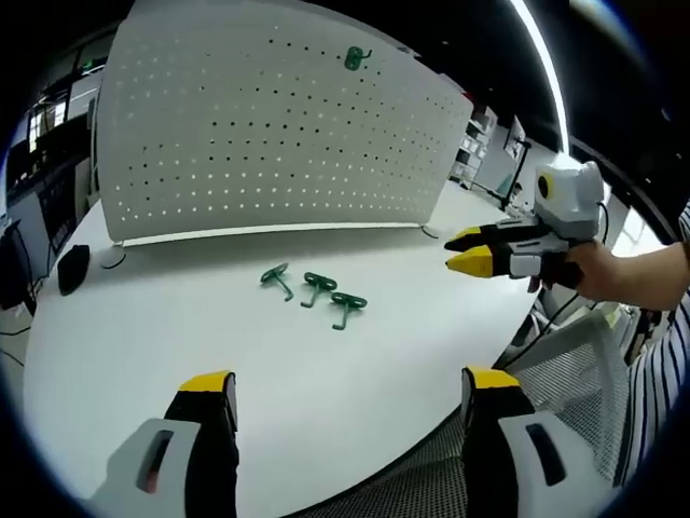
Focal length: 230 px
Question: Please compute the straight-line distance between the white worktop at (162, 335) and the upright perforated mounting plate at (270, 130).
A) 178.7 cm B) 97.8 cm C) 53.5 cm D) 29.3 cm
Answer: D)

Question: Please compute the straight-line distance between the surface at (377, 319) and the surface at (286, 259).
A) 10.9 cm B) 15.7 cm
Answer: B)

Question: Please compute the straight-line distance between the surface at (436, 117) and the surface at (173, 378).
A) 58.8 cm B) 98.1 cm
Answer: A)

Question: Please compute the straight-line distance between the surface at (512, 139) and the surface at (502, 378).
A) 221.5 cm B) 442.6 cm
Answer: A)

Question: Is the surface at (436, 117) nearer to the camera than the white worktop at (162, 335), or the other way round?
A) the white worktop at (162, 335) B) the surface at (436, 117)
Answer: A)

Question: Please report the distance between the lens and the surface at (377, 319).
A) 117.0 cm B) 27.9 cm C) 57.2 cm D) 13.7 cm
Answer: B)

